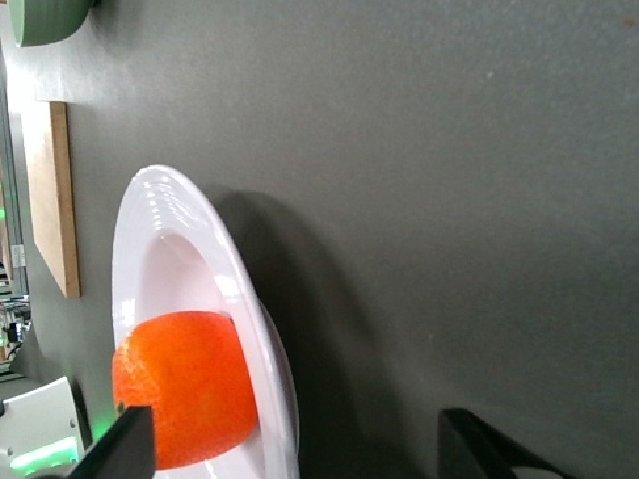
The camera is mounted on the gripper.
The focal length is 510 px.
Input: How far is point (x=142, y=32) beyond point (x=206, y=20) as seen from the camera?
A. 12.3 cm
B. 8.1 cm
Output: B.
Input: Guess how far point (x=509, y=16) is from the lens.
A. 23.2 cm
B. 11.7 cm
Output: B.
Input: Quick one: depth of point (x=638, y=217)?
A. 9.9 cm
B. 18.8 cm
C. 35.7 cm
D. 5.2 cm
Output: A.
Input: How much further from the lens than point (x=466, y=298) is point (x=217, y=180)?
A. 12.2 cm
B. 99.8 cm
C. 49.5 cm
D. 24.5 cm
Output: A.
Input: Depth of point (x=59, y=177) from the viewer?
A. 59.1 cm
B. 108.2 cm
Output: A.
